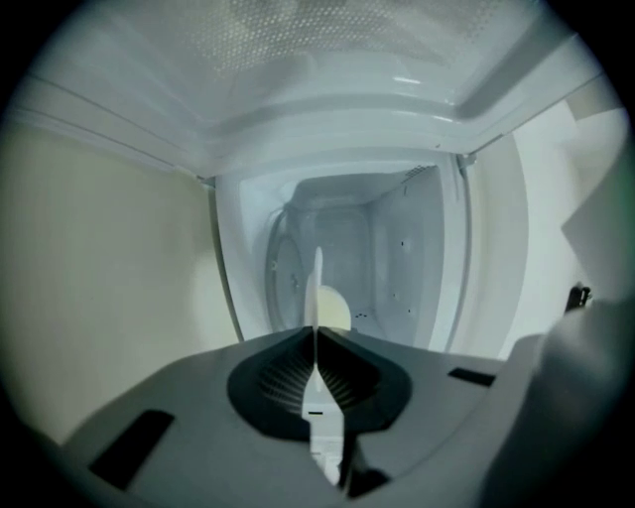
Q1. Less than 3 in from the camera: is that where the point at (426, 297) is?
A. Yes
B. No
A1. B

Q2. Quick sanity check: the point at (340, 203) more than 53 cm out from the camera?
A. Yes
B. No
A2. B

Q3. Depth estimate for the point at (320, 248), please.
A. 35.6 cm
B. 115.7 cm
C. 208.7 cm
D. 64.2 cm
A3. A

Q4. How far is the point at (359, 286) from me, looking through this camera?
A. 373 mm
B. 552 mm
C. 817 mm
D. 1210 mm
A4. A

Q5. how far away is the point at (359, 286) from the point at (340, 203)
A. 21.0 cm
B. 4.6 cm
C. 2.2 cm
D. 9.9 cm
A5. A

